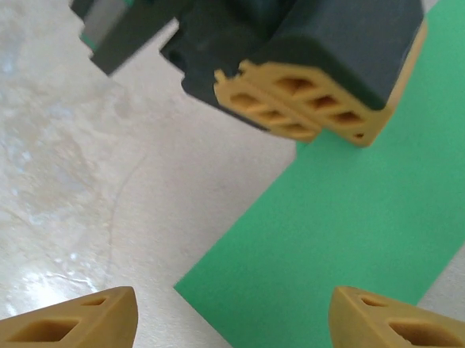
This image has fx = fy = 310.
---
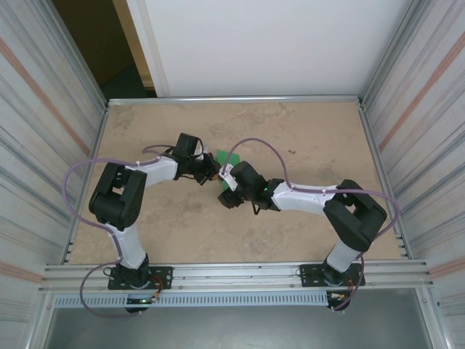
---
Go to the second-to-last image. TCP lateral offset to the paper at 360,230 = right: 0.045 meters
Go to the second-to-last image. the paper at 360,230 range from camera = 0.112 meters
